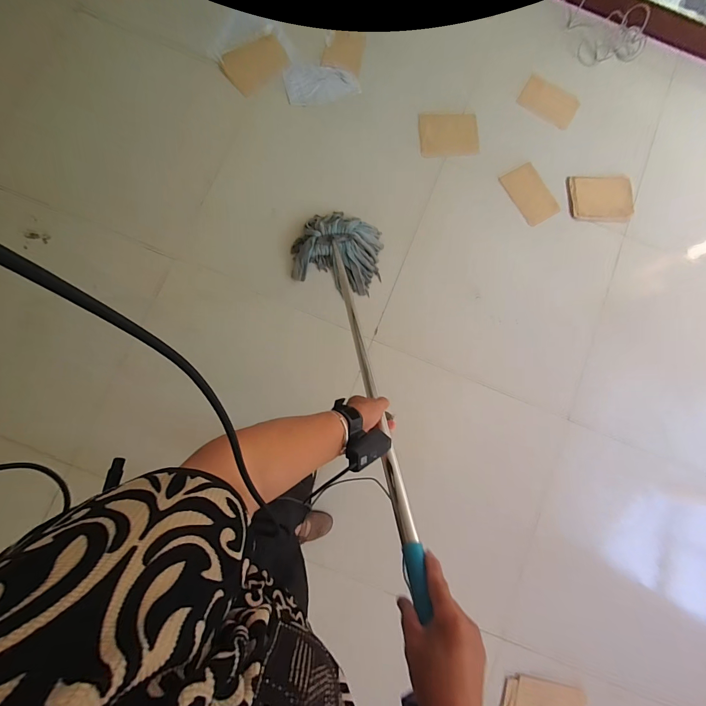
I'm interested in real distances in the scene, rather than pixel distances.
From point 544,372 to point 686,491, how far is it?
749mm

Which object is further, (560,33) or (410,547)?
(560,33)

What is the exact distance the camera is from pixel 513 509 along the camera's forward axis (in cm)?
121.0

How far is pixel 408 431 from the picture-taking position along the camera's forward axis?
4.092 ft

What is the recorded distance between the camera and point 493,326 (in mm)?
1330

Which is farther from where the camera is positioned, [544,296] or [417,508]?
[544,296]

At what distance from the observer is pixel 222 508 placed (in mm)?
216

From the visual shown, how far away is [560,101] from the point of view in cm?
144.7

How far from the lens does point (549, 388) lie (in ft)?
4.217

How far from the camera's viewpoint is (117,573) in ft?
0.450

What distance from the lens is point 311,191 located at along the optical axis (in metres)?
1.431

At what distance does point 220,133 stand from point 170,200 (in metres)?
0.343

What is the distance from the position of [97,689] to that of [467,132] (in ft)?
5.745

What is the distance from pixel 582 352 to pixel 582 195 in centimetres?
65.4

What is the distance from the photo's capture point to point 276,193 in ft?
4.612

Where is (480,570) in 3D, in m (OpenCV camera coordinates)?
(0.438, 0.747, 1.162)

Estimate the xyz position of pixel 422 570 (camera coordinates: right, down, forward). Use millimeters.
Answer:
(81, 253, 393)

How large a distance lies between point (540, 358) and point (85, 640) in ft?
4.689

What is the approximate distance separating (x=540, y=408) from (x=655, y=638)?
106.5 cm

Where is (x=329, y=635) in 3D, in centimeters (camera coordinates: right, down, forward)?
(-7.3, 86.6, 103.7)

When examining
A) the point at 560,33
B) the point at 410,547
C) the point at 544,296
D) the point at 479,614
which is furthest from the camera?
the point at 560,33

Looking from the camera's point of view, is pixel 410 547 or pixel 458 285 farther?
pixel 458 285

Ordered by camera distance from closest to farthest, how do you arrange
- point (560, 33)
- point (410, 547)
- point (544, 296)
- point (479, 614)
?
point (410, 547), point (479, 614), point (544, 296), point (560, 33)
